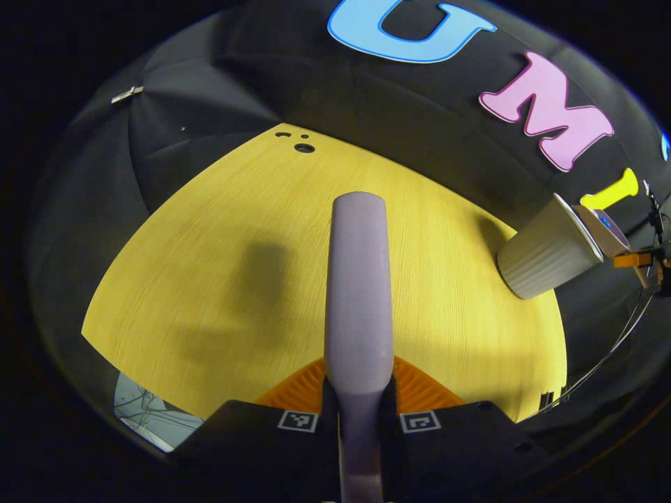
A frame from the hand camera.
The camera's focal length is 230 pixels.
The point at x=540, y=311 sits 41.9 centimetres from the camera.
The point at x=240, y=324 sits 24.3 centimetres from the camera.
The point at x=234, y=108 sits 47.6 centimetres from the camera.
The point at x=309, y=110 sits 51.1 centimetres from the camera.
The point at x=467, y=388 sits 25.3 centimetres from the camera.
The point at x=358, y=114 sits 48.6 centimetres from the camera.
